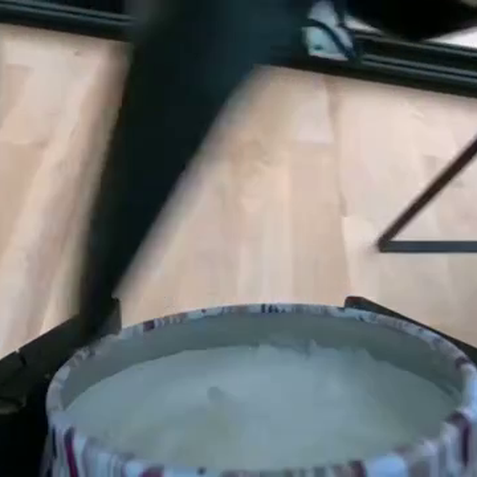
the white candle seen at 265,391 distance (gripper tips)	0.034 meters
